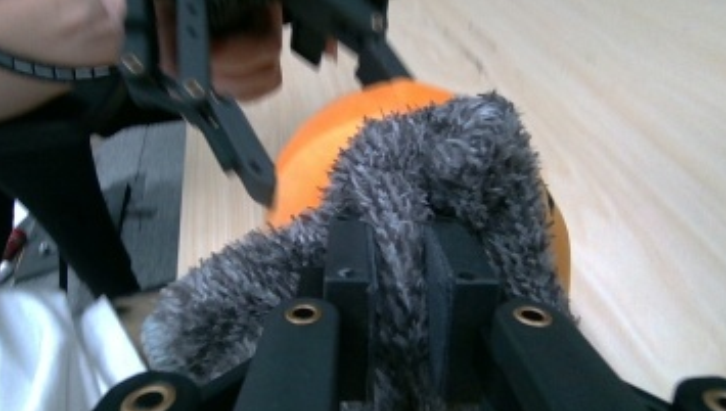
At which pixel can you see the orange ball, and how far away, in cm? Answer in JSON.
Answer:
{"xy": [309, 158], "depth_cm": 14.3}

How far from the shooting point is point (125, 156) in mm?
1608

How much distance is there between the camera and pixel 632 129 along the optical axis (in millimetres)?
305

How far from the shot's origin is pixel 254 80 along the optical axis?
21.8 centimetres

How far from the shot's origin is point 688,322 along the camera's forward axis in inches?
8.31

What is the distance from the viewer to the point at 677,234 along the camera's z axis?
9.59 inches

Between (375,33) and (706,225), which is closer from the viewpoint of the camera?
(375,33)

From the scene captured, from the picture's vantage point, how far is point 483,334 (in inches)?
2.96

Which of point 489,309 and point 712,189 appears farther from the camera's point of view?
point 712,189

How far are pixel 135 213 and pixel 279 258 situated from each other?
1465mm

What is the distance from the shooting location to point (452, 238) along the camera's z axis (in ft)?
0.293

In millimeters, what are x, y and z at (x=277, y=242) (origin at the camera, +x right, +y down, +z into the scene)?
(-19, 8, 100)

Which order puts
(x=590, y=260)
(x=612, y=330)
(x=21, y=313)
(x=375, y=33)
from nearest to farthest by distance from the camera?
(x=375, y=33)
(x=612, y=330)
(x=590, y=260)
(x=21, y=313)

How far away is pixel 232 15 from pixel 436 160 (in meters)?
0.139

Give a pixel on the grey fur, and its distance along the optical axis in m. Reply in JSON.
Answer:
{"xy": [426, 201], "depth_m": 0.099}

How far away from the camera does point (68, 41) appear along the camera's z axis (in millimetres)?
285

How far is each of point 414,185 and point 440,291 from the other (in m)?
0.028

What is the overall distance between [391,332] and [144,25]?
144 millimetres

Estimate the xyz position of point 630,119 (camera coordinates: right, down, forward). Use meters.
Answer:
(0.184, -0.059, 0.311)
